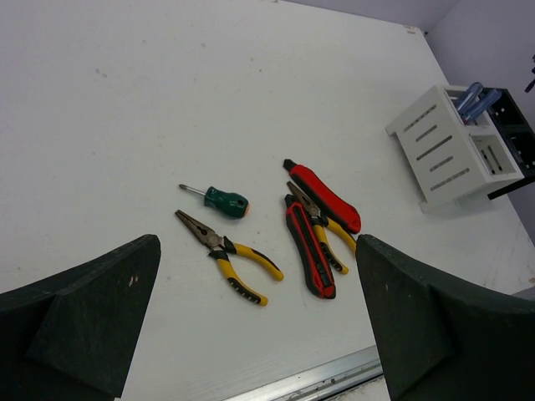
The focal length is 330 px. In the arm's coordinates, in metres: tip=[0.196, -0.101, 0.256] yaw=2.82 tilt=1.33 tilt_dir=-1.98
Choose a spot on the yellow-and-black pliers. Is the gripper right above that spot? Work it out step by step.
Yellow-and-black pliers: pixel (224, 257)
Spot straight below the gripper: (184, 310)
Offset right in the image ≈ 0.042 m
Offset up in the image ≈ 0.065 m
Image right, in the arm's axes = (cos(yaw), sin(yaw)) = (cos(2.82), sin(2.82)) = (-0.949, 0.316)
Image up, in the arm's axes = (-sin(yaw), cos(yaw)) = (-0.316, -0.949)
Move = offset right · image right + offset up · image up = 0.042 · (-0.949, 0.316) + 0.065 · (-0.316, -0.949) = (-0.060, -0.048) m
New position = tip + move = (0.196, -0.101) + (-0.060, -0.048) = (0.136, -0.149) m
Length of the move = √((-0.060)² + (-0.048)²) = 0.077 m
Lined up (within 0.02 m)? 0.077 ≥ 0.02, so no
